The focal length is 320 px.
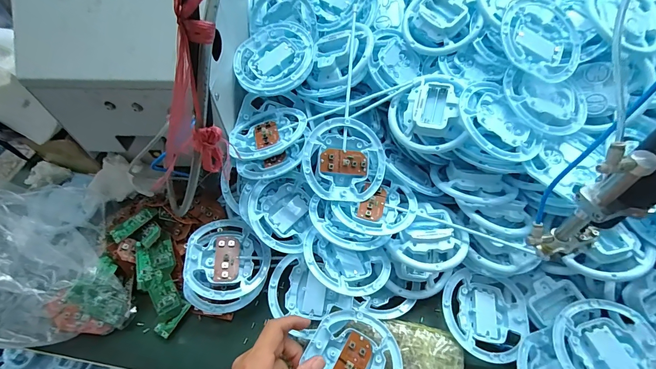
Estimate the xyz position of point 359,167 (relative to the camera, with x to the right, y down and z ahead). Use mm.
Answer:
(39, -21, 399)

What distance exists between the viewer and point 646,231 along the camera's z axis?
35.8 centimetres

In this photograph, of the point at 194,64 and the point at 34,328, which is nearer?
the point at 194,64

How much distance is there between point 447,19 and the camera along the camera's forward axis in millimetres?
415

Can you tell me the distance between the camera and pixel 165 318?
39.8 cm

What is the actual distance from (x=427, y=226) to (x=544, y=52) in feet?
0.814

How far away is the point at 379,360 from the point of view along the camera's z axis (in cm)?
34.1

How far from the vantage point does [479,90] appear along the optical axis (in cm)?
38.3

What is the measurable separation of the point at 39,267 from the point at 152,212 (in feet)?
0.440

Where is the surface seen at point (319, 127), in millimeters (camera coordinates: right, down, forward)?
(-10, -68, 385)

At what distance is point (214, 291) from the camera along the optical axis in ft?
1.216

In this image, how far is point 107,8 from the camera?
36.1 centimetres

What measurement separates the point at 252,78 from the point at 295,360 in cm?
34.3

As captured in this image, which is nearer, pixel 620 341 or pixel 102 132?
pixel 620 341

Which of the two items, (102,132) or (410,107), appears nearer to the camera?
(410,107)

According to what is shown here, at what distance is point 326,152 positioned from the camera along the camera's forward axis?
0.385 meters

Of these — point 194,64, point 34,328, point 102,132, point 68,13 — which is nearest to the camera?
point 194,64

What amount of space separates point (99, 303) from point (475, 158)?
0.480m

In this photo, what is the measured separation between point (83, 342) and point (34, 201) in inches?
9.72

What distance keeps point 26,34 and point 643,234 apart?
0.714 m

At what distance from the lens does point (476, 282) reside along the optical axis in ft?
1.330

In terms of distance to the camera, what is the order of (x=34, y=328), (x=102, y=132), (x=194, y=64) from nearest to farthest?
(x=194, y=64), (x=34, y=328), (x=102, y=132)

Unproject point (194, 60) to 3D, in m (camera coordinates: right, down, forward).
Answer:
(-0.091, -0.085, 0.220)
